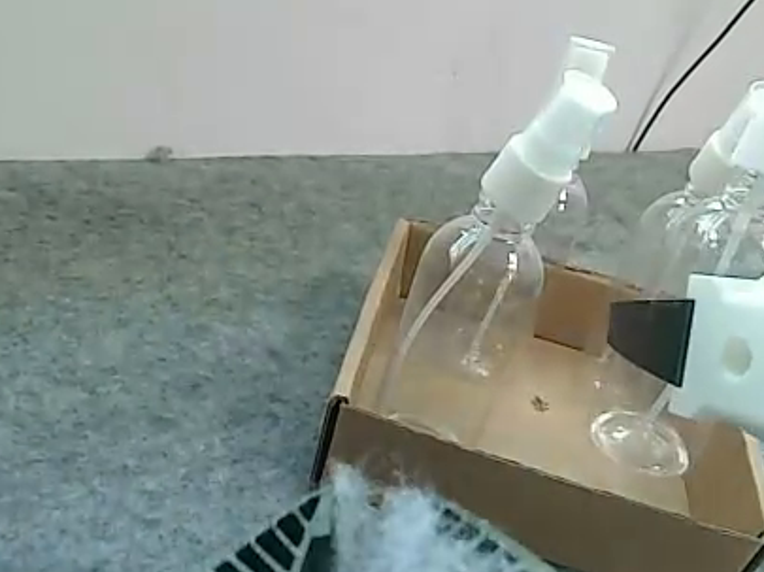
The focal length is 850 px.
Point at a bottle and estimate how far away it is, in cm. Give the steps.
Pixel: (478, 276)
Opposite edges: (441, 229), (542, 266)
Apparent span = sqrt((542 - 441)**2 + (266 - 229)**2) = 108 px
True span ~ 3.5 cm
Distance = focal length * true span / apparent span = 850 * 3.5 / 108 = 27.5 cm
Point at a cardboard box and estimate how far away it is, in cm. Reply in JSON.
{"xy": [672, 538], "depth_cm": 28.1}
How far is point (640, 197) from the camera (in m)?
0.613
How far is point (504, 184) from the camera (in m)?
0.258
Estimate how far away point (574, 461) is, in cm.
34.9
